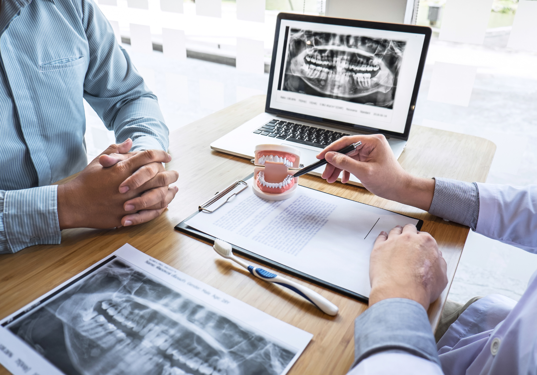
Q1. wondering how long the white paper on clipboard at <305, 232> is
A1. 31.0 centimeters

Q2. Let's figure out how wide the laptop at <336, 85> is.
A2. 34.5 centimeters

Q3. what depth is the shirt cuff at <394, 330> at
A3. 52.6 centimeters

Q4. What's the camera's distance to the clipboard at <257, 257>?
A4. 63.7 centimeters

